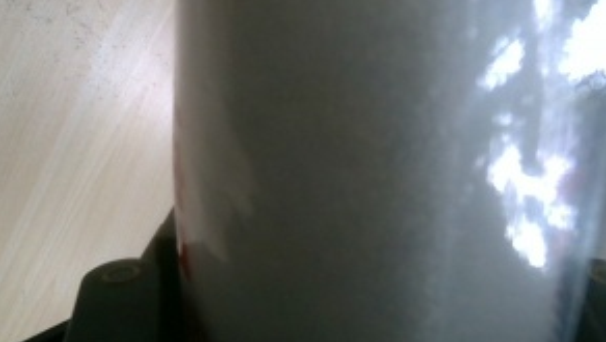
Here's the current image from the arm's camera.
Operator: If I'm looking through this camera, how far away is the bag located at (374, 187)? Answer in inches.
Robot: about 2.1 in
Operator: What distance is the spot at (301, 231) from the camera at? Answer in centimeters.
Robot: about 5.7 cm
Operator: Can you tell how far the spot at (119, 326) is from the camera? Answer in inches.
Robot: about 2.4 in
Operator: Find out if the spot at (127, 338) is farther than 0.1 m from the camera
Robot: no
